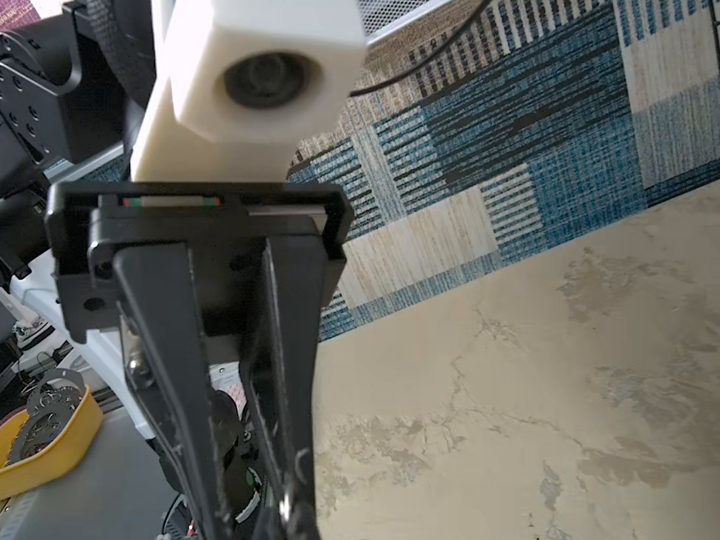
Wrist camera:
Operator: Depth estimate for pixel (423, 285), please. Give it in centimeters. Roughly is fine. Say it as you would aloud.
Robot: Seventy-seven centimetres
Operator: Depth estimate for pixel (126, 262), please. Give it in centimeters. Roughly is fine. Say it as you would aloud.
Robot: Eleven centimetres
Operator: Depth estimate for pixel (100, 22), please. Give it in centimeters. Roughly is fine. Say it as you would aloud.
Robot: Fifteen centimetres
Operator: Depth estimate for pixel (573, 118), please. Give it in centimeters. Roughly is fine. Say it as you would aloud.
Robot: Sixty-seven centimetres
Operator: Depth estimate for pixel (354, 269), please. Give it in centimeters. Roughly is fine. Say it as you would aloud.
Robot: Seventy-four centimetres
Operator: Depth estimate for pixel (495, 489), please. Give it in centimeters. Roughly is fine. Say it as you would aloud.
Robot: Forty-one centimetres
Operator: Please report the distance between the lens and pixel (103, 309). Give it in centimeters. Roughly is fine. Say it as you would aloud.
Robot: Fourteen centimetres
